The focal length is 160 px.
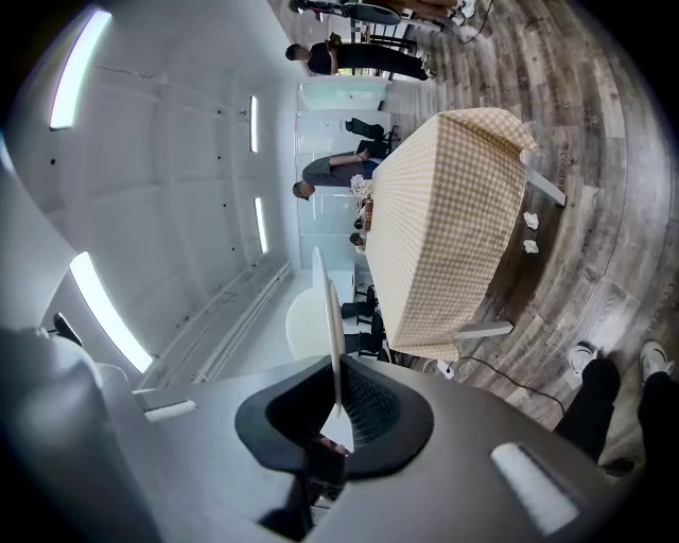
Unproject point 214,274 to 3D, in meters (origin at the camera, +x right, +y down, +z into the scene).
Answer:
(-2.619, -0.004, 2.872)

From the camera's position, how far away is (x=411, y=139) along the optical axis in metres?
0.427

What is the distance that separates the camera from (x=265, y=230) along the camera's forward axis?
4.385 meters

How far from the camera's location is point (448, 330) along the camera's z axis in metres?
0.559

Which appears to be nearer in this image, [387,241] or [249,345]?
[387,241]

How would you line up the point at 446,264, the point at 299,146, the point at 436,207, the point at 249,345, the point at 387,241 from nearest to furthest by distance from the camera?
the point at 436,207 → the point at 446,264 → the point at 387,241 → the point at 249,345 → the point at 299,146

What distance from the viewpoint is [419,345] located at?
2.052 ft

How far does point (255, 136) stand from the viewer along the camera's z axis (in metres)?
2.283

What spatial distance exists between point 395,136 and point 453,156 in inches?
144.96

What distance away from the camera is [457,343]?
1.058 meters

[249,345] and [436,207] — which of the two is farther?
[249,345]

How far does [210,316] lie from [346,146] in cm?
475.7

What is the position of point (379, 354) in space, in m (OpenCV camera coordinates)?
(0.500, 1.013, 1.860)

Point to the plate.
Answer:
(332,321)

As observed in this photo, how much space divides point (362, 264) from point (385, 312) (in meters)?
3.996

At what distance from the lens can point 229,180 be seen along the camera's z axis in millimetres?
2753

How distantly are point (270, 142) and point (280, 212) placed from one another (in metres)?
1.895

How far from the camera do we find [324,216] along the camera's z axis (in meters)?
4.114
